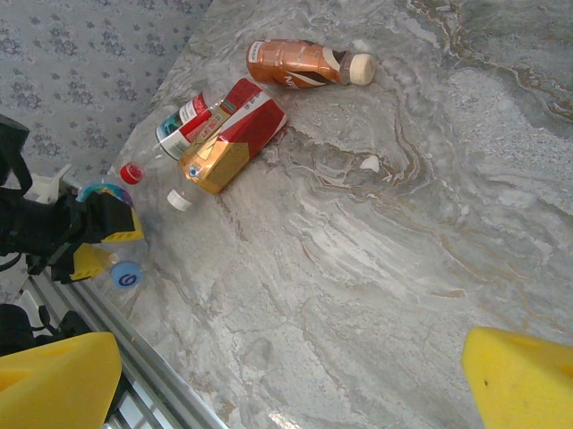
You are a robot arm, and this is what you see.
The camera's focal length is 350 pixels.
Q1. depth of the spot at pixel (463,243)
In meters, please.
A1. Close to 0.28 m.

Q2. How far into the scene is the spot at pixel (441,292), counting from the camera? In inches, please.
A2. The spot at pixel (441,292) sits about 11 in away.

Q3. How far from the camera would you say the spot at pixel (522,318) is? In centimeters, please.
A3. Roughly 24 cm from the viewpoint.

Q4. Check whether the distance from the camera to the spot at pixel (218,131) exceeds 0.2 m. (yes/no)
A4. Yes.

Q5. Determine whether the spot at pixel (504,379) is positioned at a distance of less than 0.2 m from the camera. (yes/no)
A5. Yes.

